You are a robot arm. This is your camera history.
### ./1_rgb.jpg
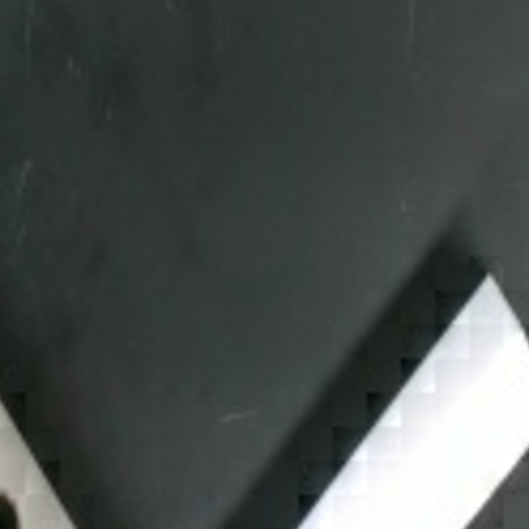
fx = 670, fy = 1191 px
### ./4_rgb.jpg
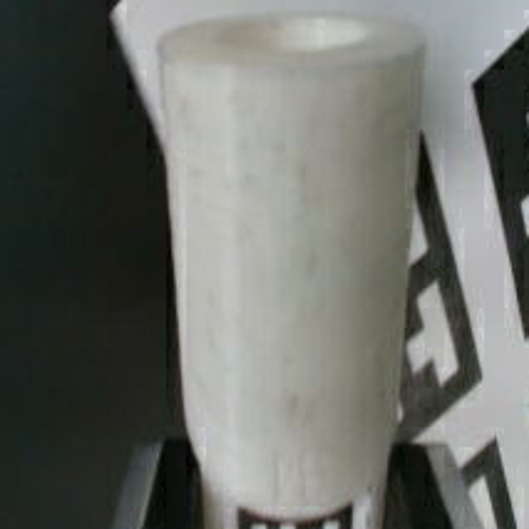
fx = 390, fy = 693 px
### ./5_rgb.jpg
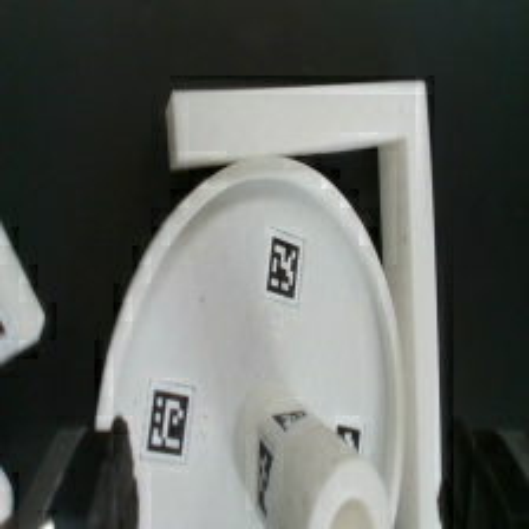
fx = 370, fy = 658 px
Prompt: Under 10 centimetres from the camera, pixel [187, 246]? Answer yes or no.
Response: no

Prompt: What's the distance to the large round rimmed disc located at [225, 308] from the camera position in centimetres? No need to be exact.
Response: ~23 centimetres

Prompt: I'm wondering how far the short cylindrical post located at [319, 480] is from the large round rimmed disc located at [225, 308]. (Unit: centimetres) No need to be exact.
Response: ~9 centimetres

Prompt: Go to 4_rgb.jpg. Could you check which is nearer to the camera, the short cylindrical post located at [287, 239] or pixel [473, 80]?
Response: the short cylindrical post located at [287, 239]

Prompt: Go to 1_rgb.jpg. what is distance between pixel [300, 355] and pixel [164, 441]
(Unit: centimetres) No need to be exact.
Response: ~5 centimetres

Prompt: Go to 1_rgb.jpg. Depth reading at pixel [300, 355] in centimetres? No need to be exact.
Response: ~24 centimetres

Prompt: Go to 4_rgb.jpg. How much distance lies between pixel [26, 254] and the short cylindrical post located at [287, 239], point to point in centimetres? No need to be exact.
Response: ~8 centimetres

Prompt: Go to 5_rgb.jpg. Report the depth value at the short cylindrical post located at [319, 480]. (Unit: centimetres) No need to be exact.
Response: ~15 centimetres

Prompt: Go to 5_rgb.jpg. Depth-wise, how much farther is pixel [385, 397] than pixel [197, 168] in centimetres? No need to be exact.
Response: ~4 centimetres

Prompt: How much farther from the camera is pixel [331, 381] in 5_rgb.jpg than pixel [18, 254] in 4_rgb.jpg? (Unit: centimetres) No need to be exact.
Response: 15 centimetres

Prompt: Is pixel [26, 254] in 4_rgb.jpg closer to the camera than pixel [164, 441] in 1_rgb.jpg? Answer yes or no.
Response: yes

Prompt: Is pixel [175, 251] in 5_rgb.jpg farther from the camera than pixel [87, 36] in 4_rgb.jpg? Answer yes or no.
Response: yes

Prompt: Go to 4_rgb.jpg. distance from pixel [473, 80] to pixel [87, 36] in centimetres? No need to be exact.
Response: ~10 centimetres

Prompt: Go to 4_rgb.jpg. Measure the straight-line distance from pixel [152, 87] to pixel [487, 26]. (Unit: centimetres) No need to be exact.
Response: ~9 centimetres

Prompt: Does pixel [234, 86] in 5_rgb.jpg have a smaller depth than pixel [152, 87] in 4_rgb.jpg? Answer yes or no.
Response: no

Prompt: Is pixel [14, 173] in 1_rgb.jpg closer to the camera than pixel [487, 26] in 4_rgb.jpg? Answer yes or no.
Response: no

